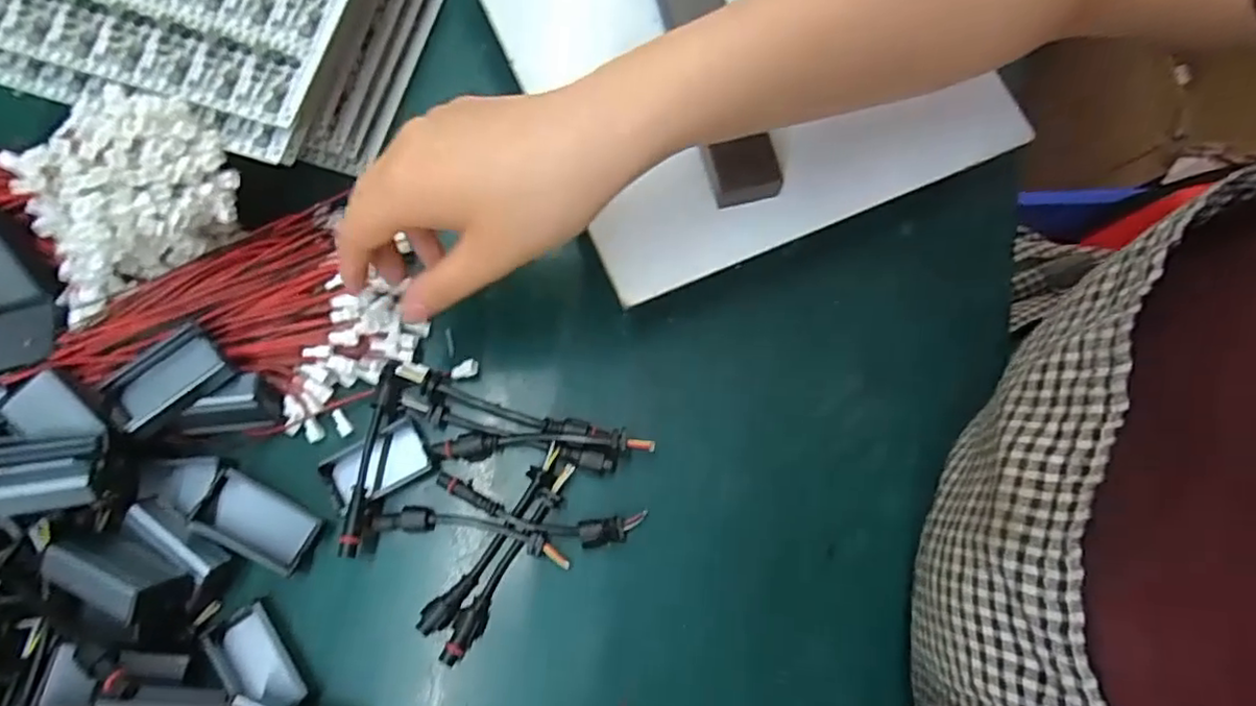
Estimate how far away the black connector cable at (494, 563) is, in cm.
32.0
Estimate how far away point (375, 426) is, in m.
0.318
